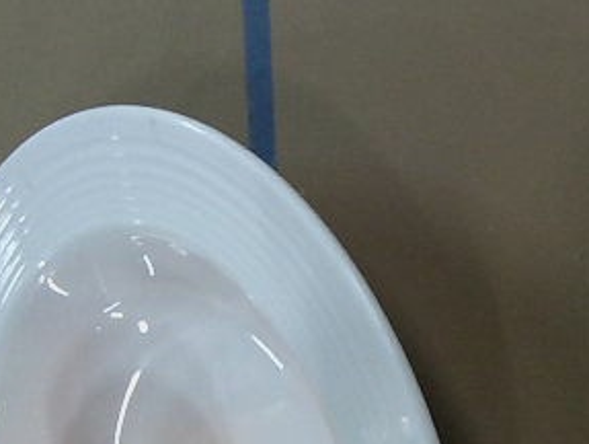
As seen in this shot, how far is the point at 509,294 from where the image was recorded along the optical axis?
0.652 ft

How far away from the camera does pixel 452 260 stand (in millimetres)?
209

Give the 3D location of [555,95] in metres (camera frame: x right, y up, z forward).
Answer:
(0.053, 0.026, 0.189)

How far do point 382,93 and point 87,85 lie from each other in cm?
12.7

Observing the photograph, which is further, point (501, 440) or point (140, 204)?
point (140, 204)

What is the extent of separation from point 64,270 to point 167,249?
0.150 feet

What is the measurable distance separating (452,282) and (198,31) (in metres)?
0.111

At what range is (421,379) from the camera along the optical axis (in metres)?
0.217

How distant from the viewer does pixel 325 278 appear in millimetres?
189

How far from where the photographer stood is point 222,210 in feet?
0.706

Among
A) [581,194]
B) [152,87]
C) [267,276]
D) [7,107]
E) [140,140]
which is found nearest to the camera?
[581,194]

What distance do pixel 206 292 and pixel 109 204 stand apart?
1.33 inches

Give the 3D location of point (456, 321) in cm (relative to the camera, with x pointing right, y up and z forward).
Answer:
(3.6, -2.2, 20.9)

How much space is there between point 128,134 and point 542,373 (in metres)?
0.115

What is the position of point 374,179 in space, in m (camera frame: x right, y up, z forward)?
(0.019, 0.010, 0.226)

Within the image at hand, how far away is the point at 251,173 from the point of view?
8.02 inches

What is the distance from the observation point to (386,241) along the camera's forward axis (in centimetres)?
22.3

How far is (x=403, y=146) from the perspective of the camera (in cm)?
21.9

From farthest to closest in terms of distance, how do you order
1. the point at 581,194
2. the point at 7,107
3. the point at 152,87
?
the point at 7,107
the point at 152,87
the point at 581,194

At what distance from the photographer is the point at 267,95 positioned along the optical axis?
0.827 feet

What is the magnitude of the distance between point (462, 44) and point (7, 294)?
16.1 centimetres

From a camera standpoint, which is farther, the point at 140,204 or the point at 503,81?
the point at 140,204

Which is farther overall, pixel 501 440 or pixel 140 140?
pixel 140 140
